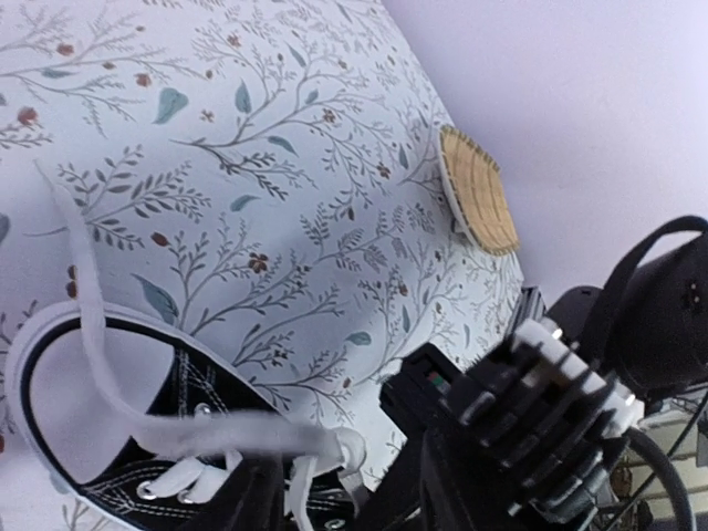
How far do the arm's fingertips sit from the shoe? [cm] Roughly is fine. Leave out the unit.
8
